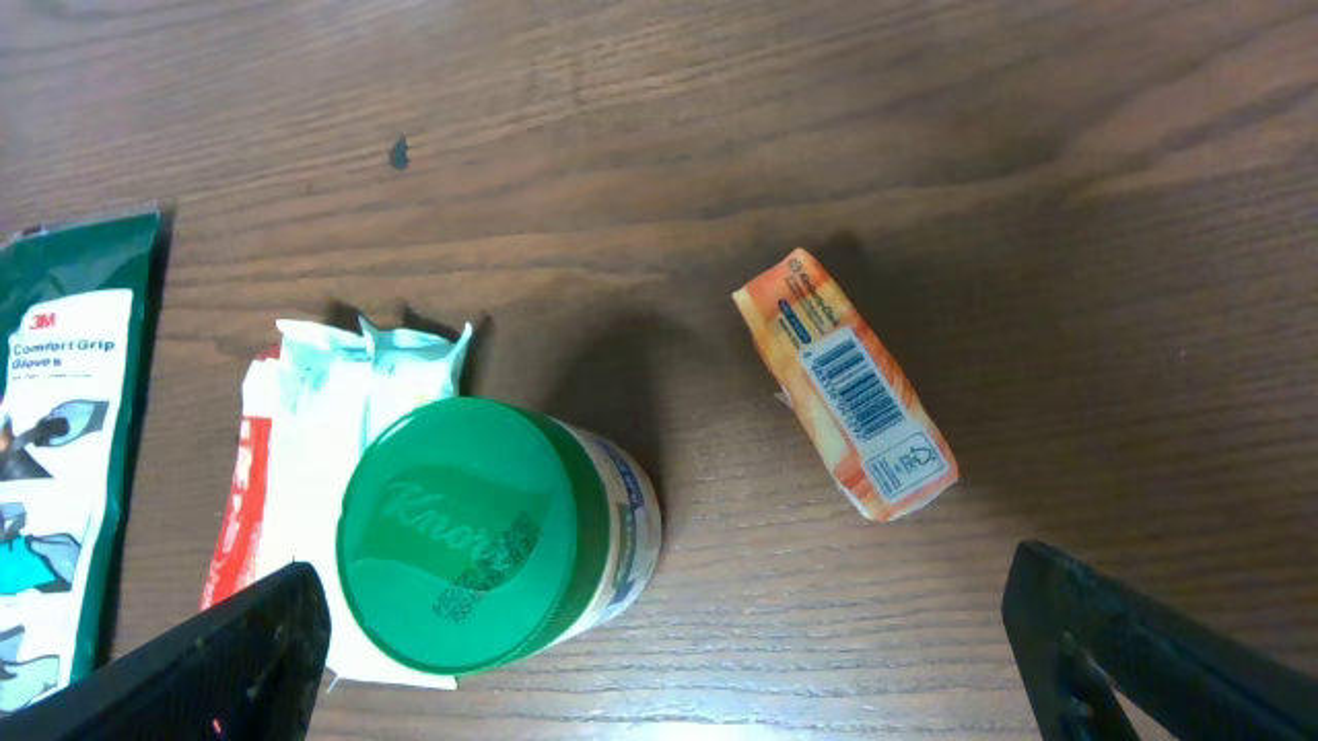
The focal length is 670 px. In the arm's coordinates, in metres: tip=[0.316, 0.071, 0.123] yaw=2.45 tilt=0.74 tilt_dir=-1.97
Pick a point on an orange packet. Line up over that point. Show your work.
Orange packet: at (853, 400)
Where the gripper would land: (758, 578)
Gap right in the image ≈ 0.032 m
Gap up in the image ≈ 0.046 m
Image right, in the arm's axes = (cos(yaw), sin(yaw)) = (cos(2.45), sin(2.45)) = (-0.770, 0.638)
Image up, in the arm's axes = (-sin(yaw), cos(yaw)) = (-0.638, -0.770)
Move = gap right · image right + gap up · image up = 0.032 · (-0.770, 0.638) + 0.046 · (-0.638, -0.770) = (-0.054, -0.015) m
New position = tip + move = (0.316, 0.071) + (-0.054, -0.015) = (0.262, 0.056) m
Distance to move = √((-0.054)² + (-0.015)²) = 0.056 m
Lined up before moving (within 0.02 m)? 0.056 ≥ 0.02, so no
